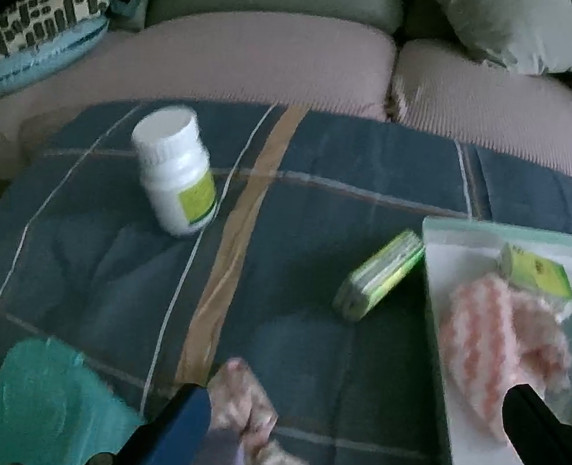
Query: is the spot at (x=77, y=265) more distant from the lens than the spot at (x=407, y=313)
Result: Yes.
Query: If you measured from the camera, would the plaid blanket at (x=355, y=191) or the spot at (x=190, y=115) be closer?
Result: spot at (x=190, y=115)
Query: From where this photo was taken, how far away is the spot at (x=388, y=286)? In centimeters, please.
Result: 21.6
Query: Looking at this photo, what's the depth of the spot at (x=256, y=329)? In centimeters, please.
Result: 23.7
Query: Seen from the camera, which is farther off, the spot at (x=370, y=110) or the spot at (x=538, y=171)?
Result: spot at (x=370, y=110)
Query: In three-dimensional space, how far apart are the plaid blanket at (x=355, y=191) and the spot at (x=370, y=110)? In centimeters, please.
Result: 22.8
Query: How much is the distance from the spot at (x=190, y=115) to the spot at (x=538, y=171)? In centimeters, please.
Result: 39.9
